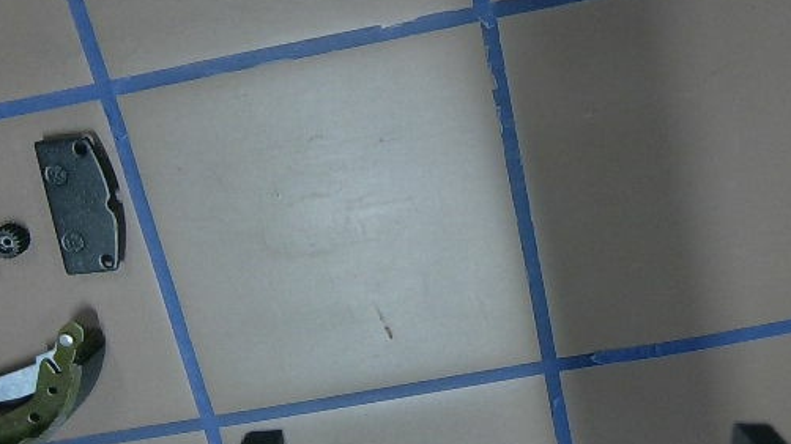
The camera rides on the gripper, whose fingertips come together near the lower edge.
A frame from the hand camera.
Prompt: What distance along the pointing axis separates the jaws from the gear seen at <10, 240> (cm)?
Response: Looks like 31.3 centimeters.

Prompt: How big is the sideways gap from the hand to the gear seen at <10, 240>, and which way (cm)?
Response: Probably 29.9 centimeters to the left.

